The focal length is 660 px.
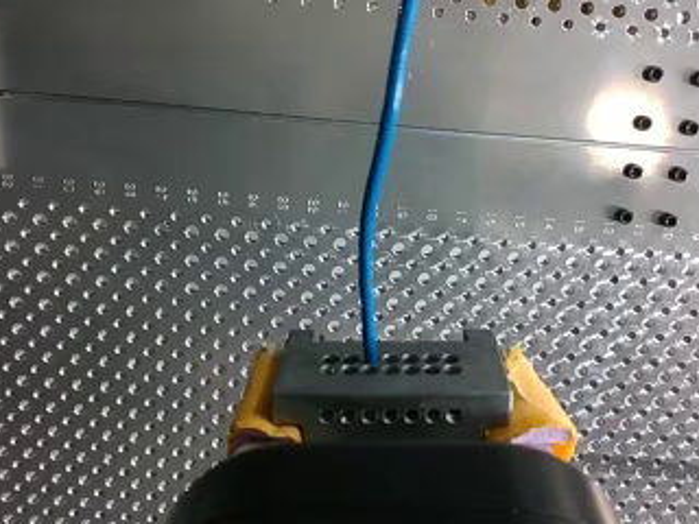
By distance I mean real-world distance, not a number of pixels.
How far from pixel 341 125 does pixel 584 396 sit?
10.26 inches

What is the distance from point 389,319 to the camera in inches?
18.17

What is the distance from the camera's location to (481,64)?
412 mm

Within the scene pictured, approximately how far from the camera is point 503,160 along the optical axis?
16.84 inches

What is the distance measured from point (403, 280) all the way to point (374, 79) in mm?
134

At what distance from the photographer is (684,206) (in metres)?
0.431

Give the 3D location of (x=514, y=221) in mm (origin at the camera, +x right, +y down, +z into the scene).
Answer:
(111, -27, 439)

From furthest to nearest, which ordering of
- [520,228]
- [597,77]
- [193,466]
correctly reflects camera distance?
1. [193,466]
2. [520,228]
3. [597,77]

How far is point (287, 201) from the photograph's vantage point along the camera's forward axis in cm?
44.2

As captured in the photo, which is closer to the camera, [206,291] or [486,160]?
[486,160]

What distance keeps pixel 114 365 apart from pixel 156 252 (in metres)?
0.093

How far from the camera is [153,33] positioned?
0.415 m

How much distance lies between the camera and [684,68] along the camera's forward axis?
407 millimetres

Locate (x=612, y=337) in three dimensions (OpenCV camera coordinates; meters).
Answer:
(0.187, 0.053, 0.459)

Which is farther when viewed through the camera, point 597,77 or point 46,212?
point 46,212

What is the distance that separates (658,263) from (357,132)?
0.224 meters

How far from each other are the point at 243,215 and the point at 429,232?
125 millimetres

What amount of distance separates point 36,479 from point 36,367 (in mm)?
93

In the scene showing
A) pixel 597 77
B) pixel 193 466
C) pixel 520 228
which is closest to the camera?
pixel 597 77

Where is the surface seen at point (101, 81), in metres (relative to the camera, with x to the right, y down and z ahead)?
(-0.155, -0.113, 0.425)

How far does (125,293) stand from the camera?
1.520ft

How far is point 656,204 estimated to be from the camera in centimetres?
43.1

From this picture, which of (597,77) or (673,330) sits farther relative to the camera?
(673,330)
